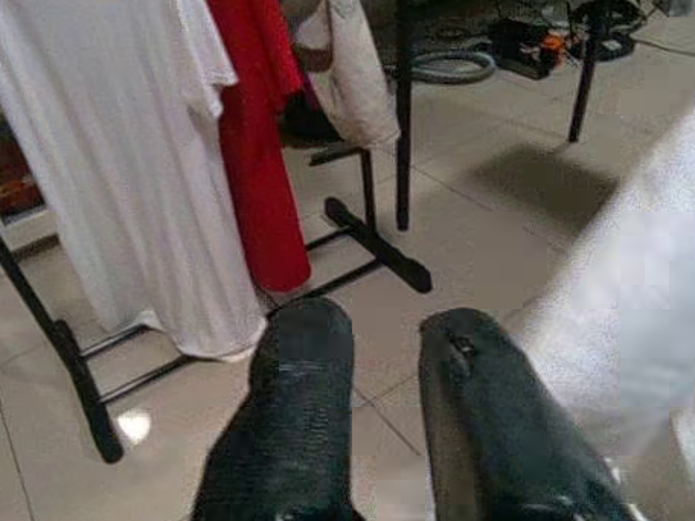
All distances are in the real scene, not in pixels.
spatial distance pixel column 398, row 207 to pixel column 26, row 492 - 863 mm
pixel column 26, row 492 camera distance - 956 mm
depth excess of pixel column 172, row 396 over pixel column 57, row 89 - 199 mm
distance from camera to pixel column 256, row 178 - 941 mm
